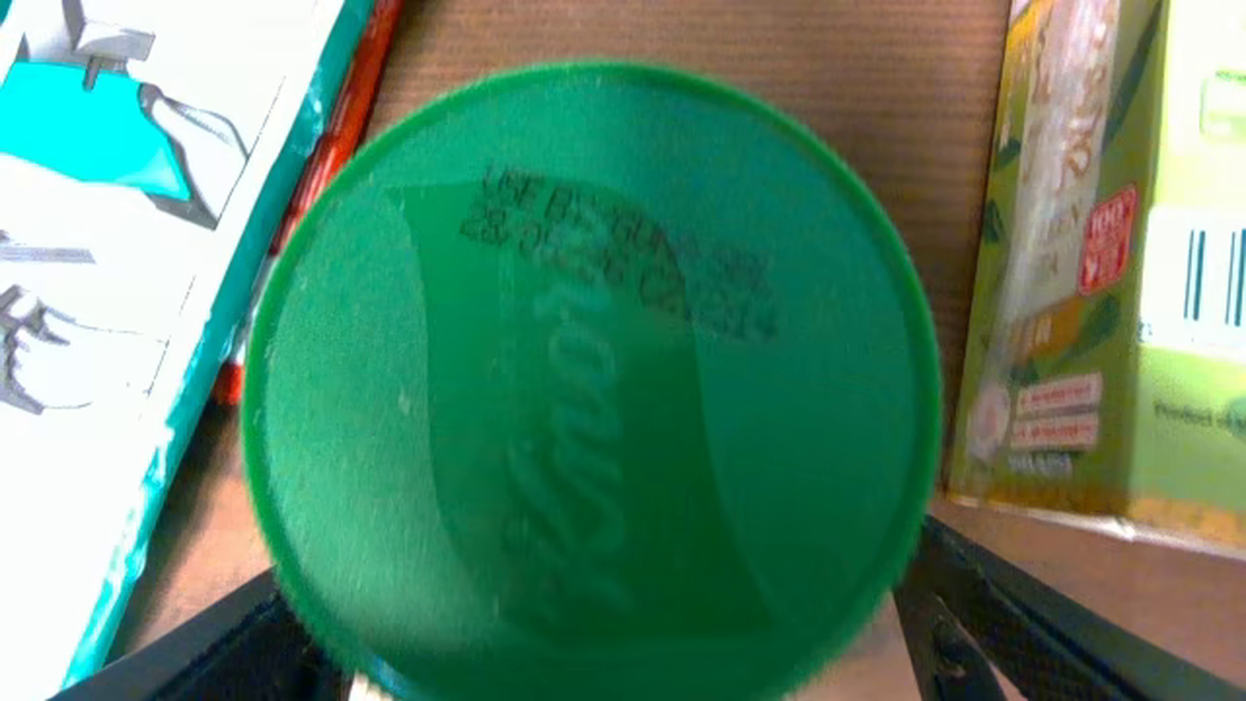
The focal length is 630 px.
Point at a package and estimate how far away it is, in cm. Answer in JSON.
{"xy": [1100, 421], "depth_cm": 8.8}
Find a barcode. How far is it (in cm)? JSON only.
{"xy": [1196, 254], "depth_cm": 8.5}
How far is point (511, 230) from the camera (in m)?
0.063
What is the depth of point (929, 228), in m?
0.142
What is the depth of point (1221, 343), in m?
0.082
